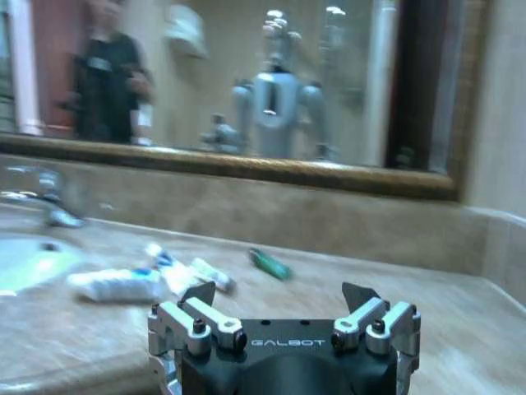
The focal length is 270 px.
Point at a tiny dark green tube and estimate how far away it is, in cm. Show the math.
Position in the image: (261, 259)
Edge pixels: (248, 253), (290, 276)
Span in the image = √((290 - 248)² + (276 - 253)²) = 48 px
Real span ≈ 10.8 cm
Distance = focal length × real span / span in the image = 270 × 10.8 / 48 = 60.8 cm
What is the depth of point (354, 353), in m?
0.117
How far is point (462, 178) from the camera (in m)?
0.596
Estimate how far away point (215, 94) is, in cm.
293.7
